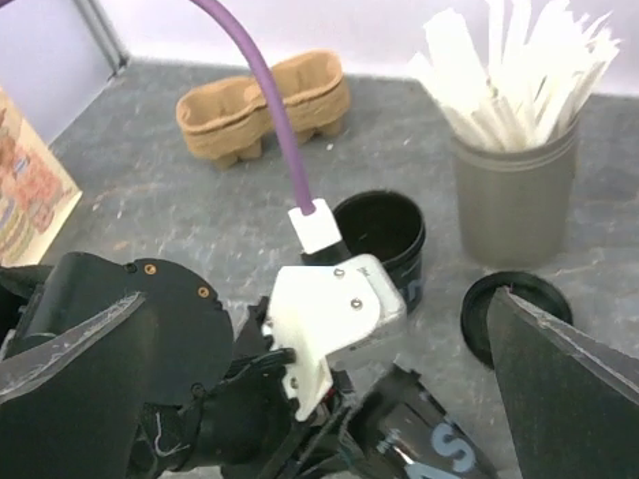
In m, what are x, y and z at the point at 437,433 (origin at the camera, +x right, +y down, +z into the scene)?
(0.077, 0.127, 0.384)

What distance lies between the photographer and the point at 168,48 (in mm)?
1025

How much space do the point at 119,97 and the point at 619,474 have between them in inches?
39.26

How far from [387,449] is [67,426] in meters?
0.309

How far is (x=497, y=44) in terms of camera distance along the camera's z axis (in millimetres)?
471

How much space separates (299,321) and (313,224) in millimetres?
46

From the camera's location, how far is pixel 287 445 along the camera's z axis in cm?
28.9

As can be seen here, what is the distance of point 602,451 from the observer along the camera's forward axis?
0.291ft

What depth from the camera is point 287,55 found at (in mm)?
921

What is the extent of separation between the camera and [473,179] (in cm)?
51.0

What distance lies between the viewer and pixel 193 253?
696 millimetres

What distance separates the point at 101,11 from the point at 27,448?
3.558 ft

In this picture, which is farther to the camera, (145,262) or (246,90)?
(246,90)

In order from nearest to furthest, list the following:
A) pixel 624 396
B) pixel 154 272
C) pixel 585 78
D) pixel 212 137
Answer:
pixel 624 396
pixel 154 272
pixel 585 78
pixel 212 137

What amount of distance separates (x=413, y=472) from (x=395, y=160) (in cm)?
42.3

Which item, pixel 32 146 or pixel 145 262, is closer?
pixel 145 262

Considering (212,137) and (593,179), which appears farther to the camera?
(212,137)

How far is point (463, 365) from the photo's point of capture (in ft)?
1.714

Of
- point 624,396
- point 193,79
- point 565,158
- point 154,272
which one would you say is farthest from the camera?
point 193,79

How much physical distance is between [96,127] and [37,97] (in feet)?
0.466

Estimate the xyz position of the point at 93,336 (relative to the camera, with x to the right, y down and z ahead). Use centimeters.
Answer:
(-4.3, 1.9, 11.3)

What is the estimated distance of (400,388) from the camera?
1.294 feet

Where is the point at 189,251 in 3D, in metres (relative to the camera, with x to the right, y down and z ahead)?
(-0.153, 0.014, 0.698)
